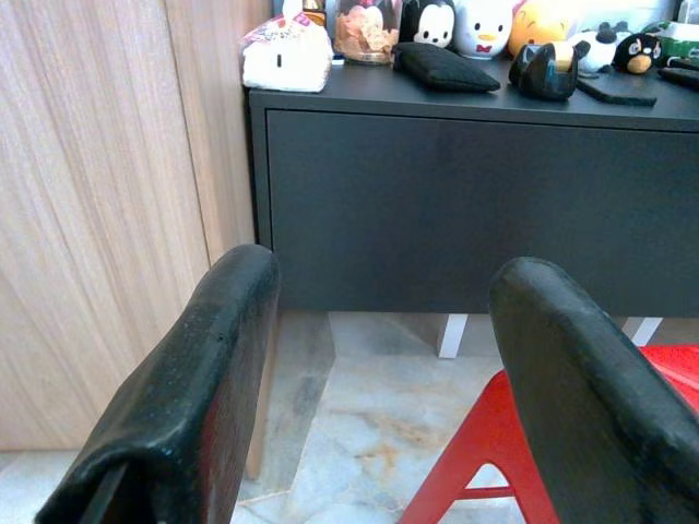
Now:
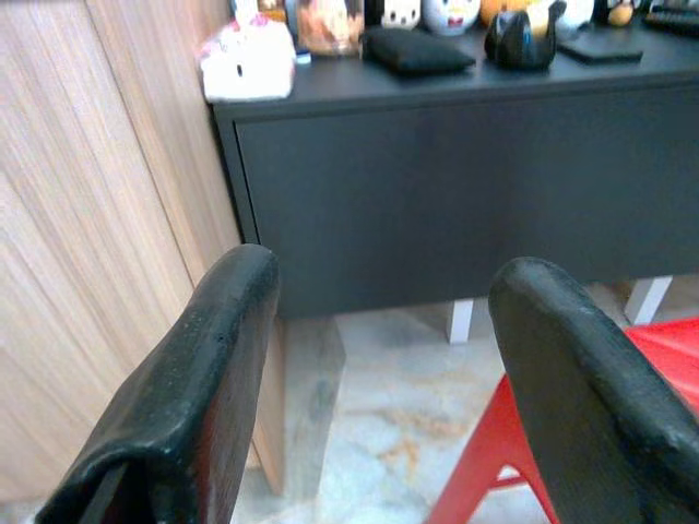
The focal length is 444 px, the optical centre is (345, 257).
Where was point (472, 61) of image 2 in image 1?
[497, 84]
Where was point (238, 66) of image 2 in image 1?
[278, 55]
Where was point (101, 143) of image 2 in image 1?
[147, 104]
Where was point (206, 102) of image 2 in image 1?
[244, 86]
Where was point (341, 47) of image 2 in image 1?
[374, 55]
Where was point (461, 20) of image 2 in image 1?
[490, 47]
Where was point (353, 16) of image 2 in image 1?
[388, 29]
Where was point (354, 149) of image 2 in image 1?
[375, 150]
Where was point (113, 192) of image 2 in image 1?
[149, 153]
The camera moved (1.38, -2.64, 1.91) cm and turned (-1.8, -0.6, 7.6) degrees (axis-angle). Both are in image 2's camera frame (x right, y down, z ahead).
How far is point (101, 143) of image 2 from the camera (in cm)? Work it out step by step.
Same point in image 1: (147, 104)
Lens distortion: small
Without the rotation = (147, 104) rotated by (1.8, 0.6, -7.6) degrees = (131, 117)
Shift in x = 131 - 101 = 30 px
Pixels from centre = 131 - 345 = -214 px
Depth = (focal length * move right - pixels from centre * move ahead) / shift = (444 * 1.38 - (-214) * 1.91) / 30 = (612.72 - (-408.74)) / 30 = 1021.46 / 30 = 34.0 cm
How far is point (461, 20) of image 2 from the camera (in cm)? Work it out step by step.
Same point in image 1: (490, 47)
Lens distortion: small
Without the rotation = (490, 47) rotated by (1.8, 0.6, -7.6) degrees = (467, 11)
Shift in y = 11 - 20 = -9 px, too small to triangulate
Depth by eye: about 73.6 cm
